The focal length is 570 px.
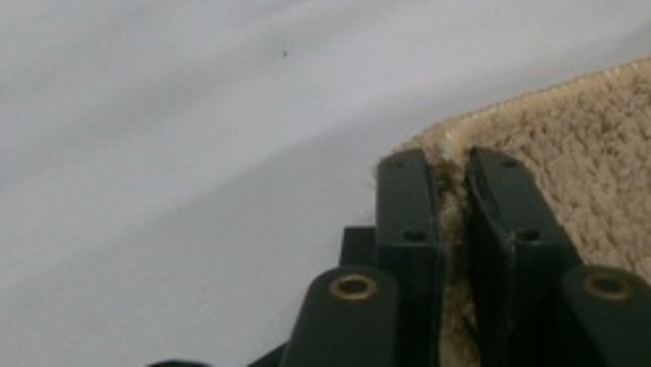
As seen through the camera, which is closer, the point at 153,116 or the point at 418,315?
the point at 418,315

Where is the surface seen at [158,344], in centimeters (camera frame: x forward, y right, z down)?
(11.4, -3.1, 3.1)

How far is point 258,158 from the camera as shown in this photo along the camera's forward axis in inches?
5.23

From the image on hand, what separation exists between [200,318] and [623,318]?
3.20 inches

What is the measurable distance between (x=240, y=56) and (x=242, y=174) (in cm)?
3.2

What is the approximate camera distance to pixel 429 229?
3.06 inches

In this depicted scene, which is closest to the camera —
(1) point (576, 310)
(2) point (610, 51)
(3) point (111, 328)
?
(1) point (576, 310)

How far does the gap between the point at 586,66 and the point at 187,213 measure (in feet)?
0.384

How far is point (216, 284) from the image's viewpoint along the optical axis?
0.394ft

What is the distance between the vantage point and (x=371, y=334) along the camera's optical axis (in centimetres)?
6.3

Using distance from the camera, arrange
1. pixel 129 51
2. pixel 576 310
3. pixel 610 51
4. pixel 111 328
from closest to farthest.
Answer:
pixel 576 310
pixel 111 328
pixel 129 51
pixel 610 51

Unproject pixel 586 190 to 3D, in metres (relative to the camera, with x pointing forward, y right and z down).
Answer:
(0.115, 0.055, 0.001)

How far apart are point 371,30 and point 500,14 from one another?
0.134ft

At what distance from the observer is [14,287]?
116mm

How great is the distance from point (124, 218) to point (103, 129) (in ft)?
0.072

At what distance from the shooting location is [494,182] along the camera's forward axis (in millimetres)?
87

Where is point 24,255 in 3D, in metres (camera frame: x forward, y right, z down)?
(0.118, -0.058, 0.014)

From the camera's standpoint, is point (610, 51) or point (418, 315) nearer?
point (418, 315)

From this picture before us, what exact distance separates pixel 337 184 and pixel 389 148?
0.017 metres

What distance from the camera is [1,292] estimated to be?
115mm

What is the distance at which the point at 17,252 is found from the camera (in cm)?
11.8

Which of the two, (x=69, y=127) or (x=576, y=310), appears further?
(x=69, y=127)

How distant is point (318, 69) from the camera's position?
0.145 m
